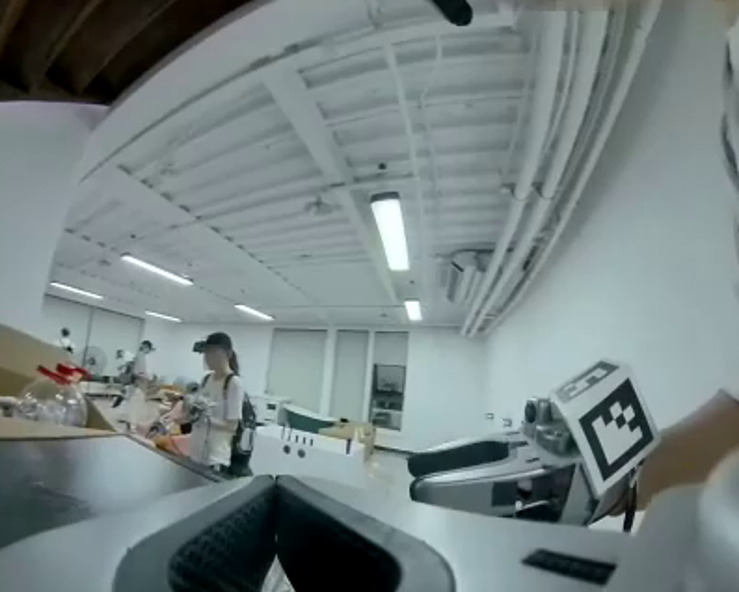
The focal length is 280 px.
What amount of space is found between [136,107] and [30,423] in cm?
160.8

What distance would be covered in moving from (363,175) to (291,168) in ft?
1.82

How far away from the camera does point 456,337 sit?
4685mm

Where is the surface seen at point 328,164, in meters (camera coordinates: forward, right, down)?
(1.807, -0.229, -0.865)

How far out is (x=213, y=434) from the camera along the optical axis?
1287 millimetres

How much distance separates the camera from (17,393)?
1.712ft

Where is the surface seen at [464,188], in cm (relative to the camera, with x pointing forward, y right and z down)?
(230.7, 77.5, -84.6)

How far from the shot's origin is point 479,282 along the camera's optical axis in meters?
3.42

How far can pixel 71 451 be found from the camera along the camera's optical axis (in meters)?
0.30

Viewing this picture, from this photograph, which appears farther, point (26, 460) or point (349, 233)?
point (349, 233)

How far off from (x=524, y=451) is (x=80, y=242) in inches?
191.01

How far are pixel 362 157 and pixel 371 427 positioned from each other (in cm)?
397.3

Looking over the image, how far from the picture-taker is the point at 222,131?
5.354 ft

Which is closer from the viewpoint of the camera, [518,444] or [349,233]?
[518,444]

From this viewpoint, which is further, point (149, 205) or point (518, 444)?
point (149, 205)

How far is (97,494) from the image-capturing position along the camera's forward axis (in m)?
0.22

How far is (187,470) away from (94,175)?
2.60 metres

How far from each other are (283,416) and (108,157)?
5.18 m

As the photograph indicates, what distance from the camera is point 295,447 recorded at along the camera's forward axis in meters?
2.98

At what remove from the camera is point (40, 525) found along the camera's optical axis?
102mm

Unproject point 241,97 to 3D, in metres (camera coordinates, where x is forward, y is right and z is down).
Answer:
(1.427, -0.667, -1.226)

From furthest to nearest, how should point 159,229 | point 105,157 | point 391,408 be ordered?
1. point 391,408
2. point 159,229
3. point 105,157

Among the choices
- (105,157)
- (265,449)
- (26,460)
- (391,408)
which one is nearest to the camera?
(26,460)
